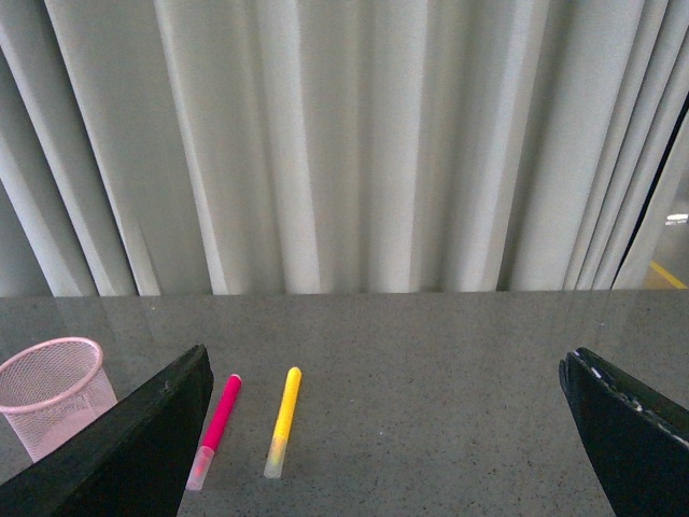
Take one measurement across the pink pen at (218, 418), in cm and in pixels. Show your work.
Actual size ≈ 12.9 cm
Edges: (191, 489), (236, 375)
Size in the image = √((236 − 191)² + (489 − 375)²) = 123 px
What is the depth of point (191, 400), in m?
0.088
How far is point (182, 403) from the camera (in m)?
0.084
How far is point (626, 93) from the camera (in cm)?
49.0
